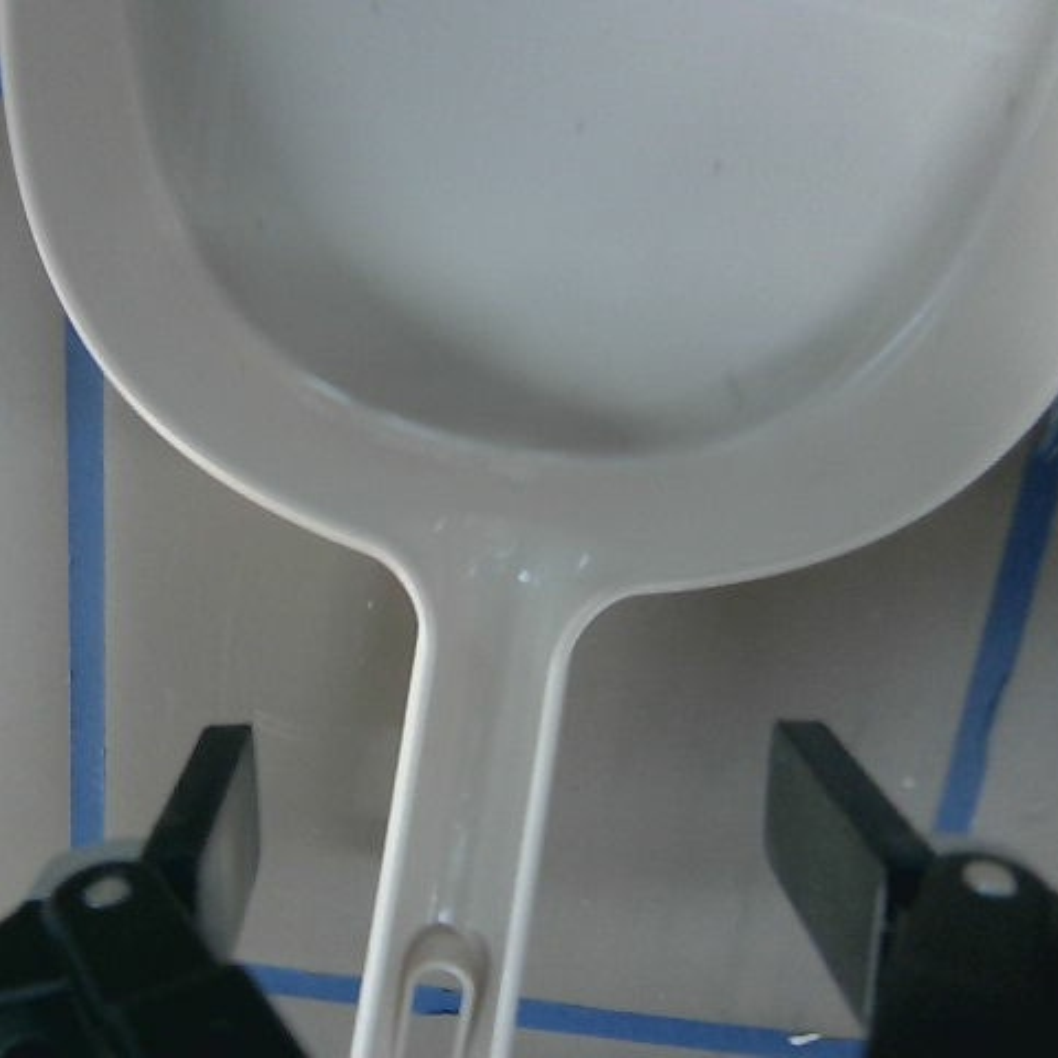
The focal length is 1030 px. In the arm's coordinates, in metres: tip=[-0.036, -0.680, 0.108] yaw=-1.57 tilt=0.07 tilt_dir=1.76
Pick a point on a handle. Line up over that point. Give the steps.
Handle: pixel (501, 618)
Going straight down, the gripper lands at: (519, 651)
Offset right in the picture ≈ -0.004 m
Offset up in the picture ≈ 0.007 m
Picture right, in the arm's axes = (cos(yaw), sin(yaw)) = (cos(-1.57), sin(-1.57)) = (0.001, -1.000)
Picture up, in the arm's axes = (-sin(yaw), cos(yaw)) = (1.000, 0.001)
Move = offset right × picture right + offset up × picture up = -0.004 × (0.001, -1.000) + 0.007 × (1.000, 0.001) = (0.007, 0.004) m
New position = tip + move = (-0.036, -0.680) + (0.007, 0.004) = (-0.029, -0.676) m
Distance to move = √(0.007² + 0.004²) = 0.008 m
Lined up before moving (within 0.02 m)? 0.008 < 0.02, so yes
